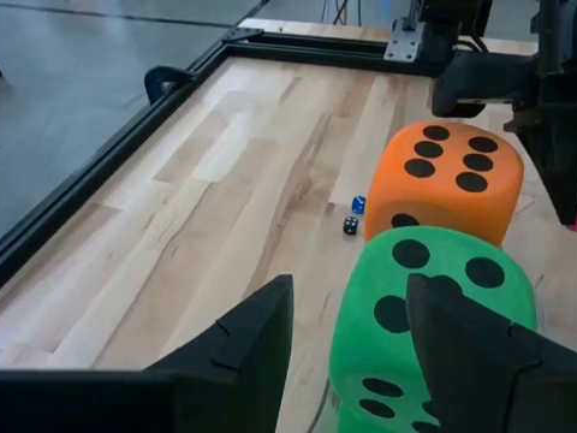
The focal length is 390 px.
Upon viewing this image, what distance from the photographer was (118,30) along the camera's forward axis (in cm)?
341.6

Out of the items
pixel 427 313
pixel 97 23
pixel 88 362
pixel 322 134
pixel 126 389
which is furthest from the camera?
pixel 97 23

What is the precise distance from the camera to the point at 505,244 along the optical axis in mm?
375

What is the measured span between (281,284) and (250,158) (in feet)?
1.372

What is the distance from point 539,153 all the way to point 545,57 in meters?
0.062

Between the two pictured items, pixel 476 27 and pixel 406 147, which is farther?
pixel 476 27

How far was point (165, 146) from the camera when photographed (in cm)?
53.5

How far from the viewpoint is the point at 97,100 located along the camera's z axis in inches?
102.61

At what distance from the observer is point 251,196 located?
1.483 ft

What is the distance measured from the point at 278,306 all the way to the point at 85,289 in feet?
1.166

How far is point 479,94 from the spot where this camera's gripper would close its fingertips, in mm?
175

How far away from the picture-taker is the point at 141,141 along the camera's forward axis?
54.0 cm

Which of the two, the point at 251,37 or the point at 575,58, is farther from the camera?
the point at 251,37

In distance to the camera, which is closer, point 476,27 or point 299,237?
point 299,237

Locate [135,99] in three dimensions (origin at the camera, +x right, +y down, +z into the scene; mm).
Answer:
(-979, -753, 2576)

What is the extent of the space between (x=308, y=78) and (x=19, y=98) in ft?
9.149

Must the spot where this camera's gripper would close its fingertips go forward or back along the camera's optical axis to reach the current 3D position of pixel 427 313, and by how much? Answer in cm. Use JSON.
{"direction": "back", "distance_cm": 2.0}

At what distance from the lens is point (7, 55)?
3168 mm

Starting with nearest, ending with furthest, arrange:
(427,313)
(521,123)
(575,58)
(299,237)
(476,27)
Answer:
1. (427,313)
2. (575,58)
3. (521,123)
4. (299,237)
5. (476,27)

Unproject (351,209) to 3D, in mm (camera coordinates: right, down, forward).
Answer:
(70, -7, 426)

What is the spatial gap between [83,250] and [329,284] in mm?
256

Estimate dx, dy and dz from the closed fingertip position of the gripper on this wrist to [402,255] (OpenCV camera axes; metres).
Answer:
(0.032, -0.003, 0.062)

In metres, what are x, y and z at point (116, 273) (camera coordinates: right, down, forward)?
(-0.167, 0.056, 0.390)

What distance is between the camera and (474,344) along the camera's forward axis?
0.068m

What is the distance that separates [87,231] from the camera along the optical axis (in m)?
0.433

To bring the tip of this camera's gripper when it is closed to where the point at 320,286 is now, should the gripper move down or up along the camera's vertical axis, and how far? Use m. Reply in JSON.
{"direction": "down", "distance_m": 0.045}
